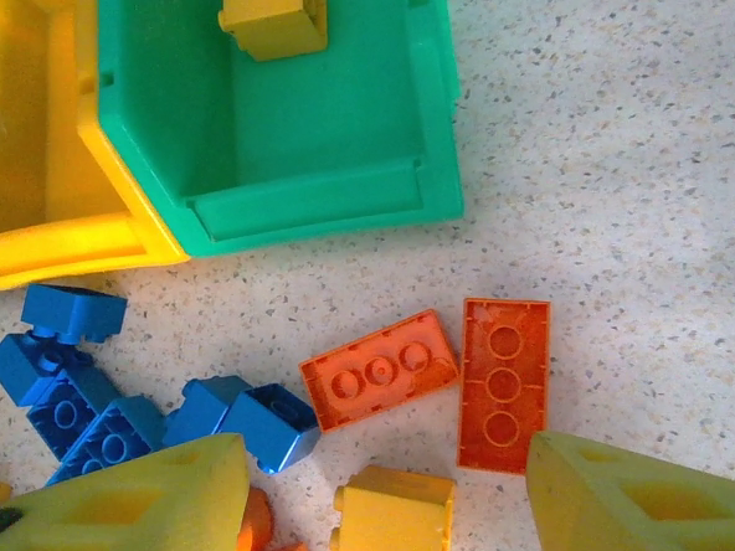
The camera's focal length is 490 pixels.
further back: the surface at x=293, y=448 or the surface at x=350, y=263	The surface at x=350, y=263
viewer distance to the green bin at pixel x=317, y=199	18.9 centimeters
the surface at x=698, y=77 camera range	19.2 centimeters
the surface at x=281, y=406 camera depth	21.0 centimeters
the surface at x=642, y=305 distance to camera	18.8 centimeters
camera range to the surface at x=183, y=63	20.9 centimeters
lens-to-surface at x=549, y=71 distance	20.9 centimeters
